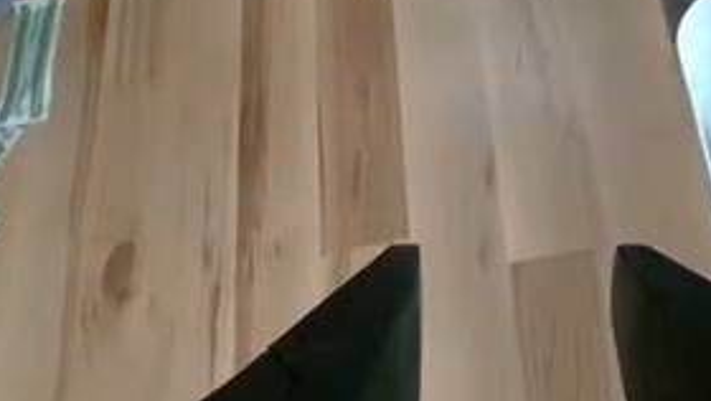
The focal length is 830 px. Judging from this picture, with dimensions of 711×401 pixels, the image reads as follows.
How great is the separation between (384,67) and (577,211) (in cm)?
12.7

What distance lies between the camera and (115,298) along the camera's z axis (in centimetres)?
42.7

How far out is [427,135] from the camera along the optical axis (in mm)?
396

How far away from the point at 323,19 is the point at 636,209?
0.647 ft

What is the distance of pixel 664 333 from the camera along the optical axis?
8.3 centimetres

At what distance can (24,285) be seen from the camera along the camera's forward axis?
44.9 centimetres

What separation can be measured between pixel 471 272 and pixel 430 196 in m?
0.042

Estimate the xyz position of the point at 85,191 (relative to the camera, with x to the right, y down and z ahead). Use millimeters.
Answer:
(-143, -6, 458)

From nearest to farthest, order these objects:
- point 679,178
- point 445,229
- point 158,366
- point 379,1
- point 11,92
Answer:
point 679,178 < point 445,229 < point 158,366 < point 379,1 < point 11,92

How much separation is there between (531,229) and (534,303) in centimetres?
3.3

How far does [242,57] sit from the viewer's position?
1.489 feet

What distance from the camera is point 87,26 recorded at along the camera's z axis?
0.502m

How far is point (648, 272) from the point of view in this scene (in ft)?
0.300

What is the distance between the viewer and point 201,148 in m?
0.441

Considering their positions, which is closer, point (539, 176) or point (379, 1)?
point (539, 176)

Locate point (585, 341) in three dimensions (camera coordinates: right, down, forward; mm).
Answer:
(96, 58, 337)

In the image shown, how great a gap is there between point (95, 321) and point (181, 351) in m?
0.053

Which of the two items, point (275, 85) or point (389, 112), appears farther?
point (275, 85)

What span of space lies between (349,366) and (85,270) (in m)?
0.392

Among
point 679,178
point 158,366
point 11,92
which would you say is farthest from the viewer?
point 11,92

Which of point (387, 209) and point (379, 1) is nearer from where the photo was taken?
point (387, 209)

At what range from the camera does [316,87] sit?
0.429 meters

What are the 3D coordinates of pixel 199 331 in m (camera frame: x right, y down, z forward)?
(-0.072, 0.061, 0.404)
